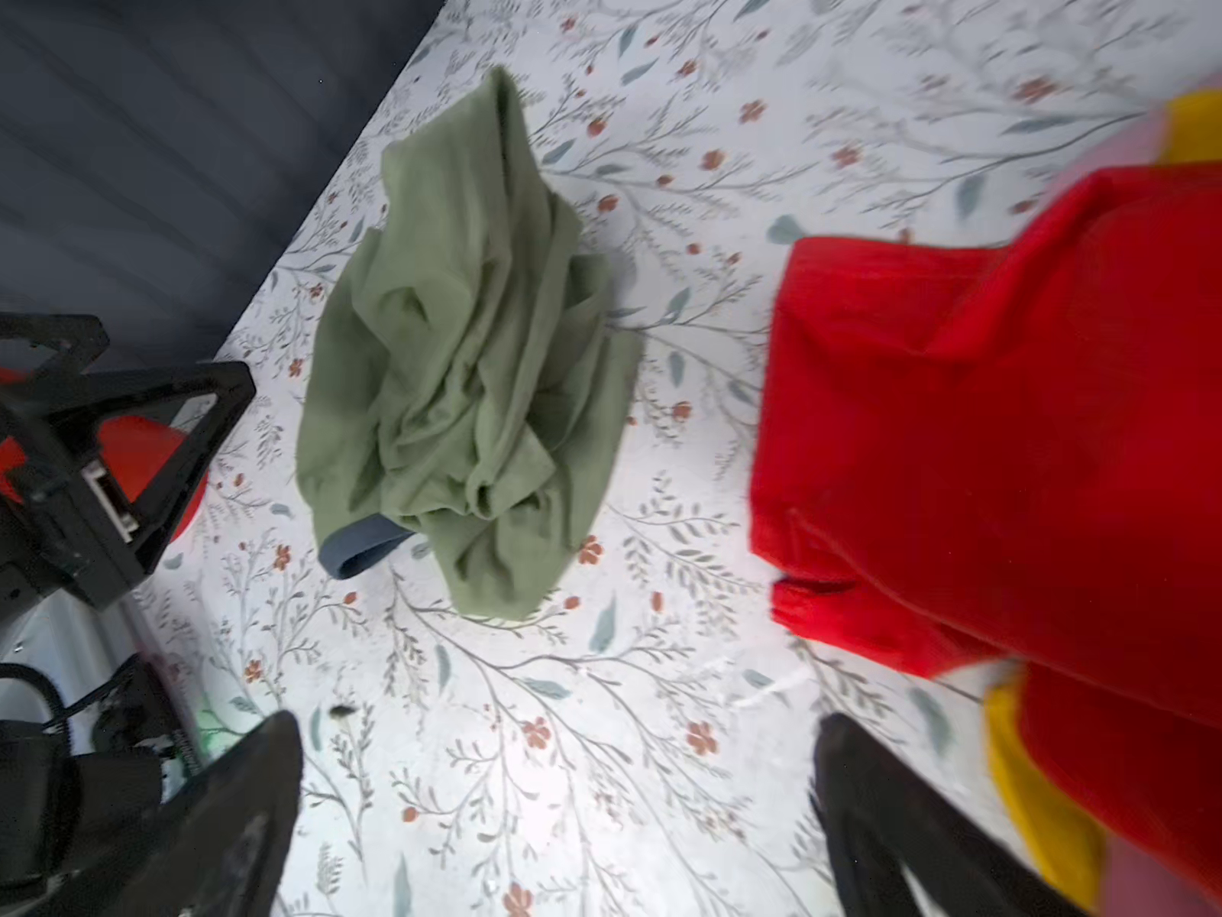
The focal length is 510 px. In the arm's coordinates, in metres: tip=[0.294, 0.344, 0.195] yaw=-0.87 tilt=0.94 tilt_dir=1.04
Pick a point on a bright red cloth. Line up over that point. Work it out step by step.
Bright red cloth: pixel (1037, 482)
Going straight down, the gripper lands at: (714, 701)
Error right in the picture ≈ 0.115 m
Error up in the picture ≈ 0.059 m
Picture right, in the arm's axes = (cos(yaw), sin(yaw)) = (cos(-0.87), sin(-0.87)) = (0.645, -0.764)
Picture up, in the arm's axes = (-sin(yaw), cos(yaw)) = (0.764, 0.645)
Move = error right × picture right + error up × picture up = 0.115 × (0.645, -0.764) + 0.059 × (0.764, 0.645) = (0.119, -0.050) m
New position = tip + move = (0.294, 0.344) + (0.119, -0.050) = (0.413, 0.294) m
Distance to move = √(0.119² + (-0.050)²) = 0.129 m
Already lined up (within 0.02 m)? 0.129 ≥ 0.02, so no
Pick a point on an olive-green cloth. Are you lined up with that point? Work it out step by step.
Olive-green cloth: pixel (472, 364)
Going straight down, the gripper lands at: (714, 701)
Error right in the picture ≈ -0.085 m
Error up in the picture ≈ 0.145 m
Picture right, in the arm's axes = (cos(yaw), sin(yaw)) = (cos(-0.87), sin(-0.87)) = (0.645, -0.764)
Picture up, in the arm's axes = (-sin(yaw), cos(yaw)) = (0.764, 0.645)
Move = error right × picture right + error up × picture up = -0.085 × (0.645, -0.764) + 0.145 × (0.764, 0.645) = (0.056, 0.158) m
New position = tip + move = (0.294, 0.344) + (0.056, 0.158) = (0.350, 0.502) m
Distance to move = √(0.056² + 0.158²) = 0.168 m
Lined up (within 0.02 m)? 0.168 ≥ 0.02, so no
